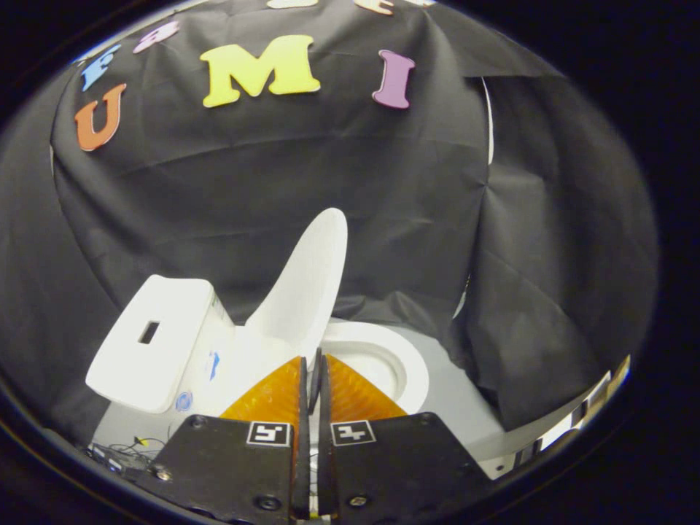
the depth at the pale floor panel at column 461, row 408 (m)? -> 0.728 m
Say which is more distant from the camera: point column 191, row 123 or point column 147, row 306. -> Point column 191, row 123
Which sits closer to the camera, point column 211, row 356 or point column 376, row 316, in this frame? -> Point column 211, row 356
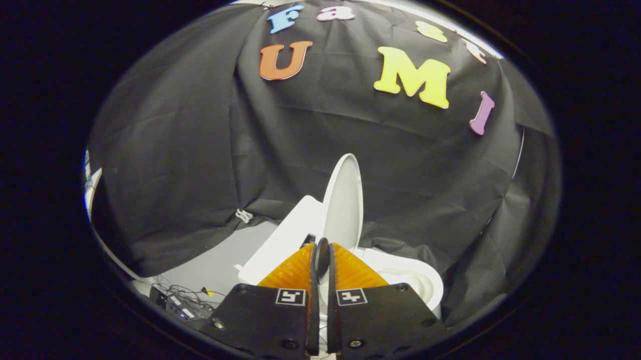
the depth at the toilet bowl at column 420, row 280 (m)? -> 0.471 m
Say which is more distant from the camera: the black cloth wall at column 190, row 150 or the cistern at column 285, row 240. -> The black cloth wall
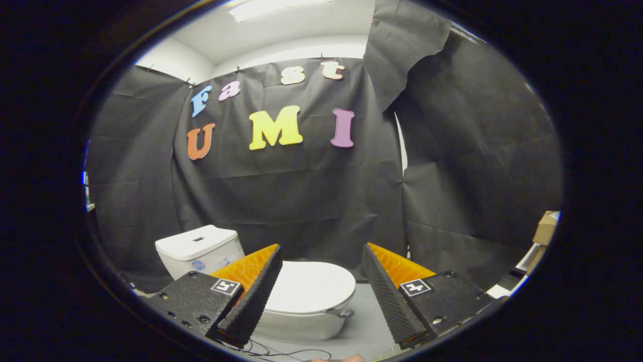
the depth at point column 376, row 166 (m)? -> 0.979 m
